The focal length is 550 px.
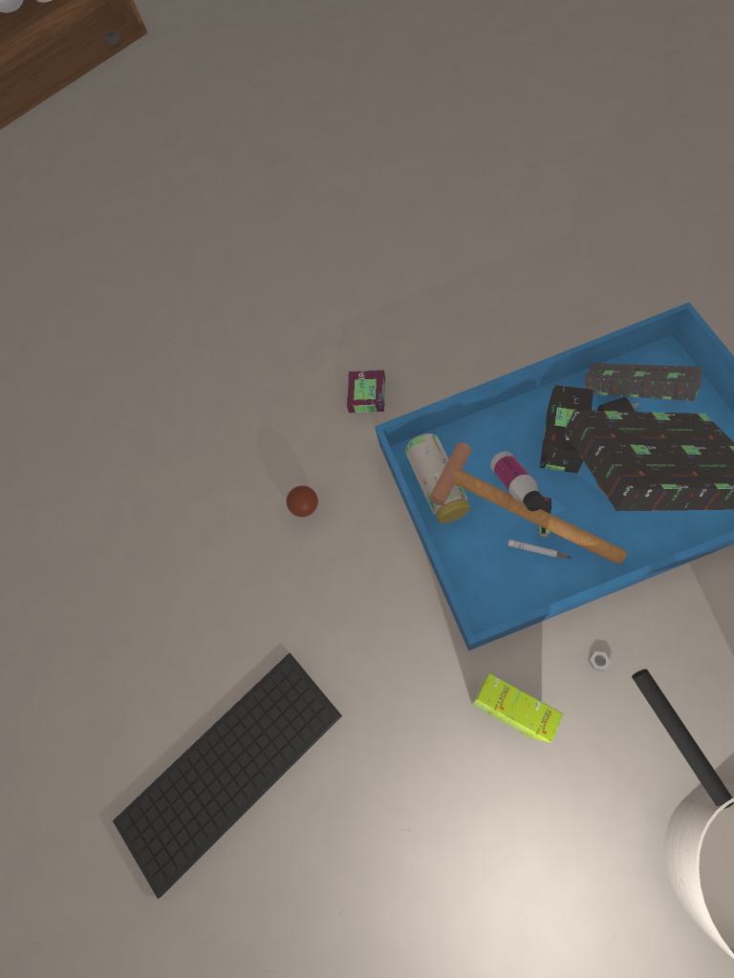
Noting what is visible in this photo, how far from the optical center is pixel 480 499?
970 mm

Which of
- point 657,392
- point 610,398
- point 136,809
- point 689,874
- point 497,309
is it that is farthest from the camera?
point 497,309

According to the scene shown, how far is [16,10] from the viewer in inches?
61.37

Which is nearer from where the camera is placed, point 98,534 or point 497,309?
point 98,534

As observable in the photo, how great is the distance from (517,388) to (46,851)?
1.080 m

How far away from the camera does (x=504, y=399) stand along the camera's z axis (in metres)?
1.034

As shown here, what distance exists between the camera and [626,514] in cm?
92.4

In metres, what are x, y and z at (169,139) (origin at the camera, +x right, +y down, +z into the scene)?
(-0.531, -0.940, 1.491)

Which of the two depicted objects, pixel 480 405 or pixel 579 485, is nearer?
pixel 579 485

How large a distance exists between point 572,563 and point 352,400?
1.608 feet

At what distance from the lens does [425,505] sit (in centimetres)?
98.0

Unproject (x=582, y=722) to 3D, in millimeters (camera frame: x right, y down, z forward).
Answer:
(318, 344, 817)

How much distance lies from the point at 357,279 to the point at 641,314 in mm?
581

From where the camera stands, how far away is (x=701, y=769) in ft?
2.205

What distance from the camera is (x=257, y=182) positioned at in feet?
4.511

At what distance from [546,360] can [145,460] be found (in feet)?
2.577

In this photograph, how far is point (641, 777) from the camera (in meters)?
0.780
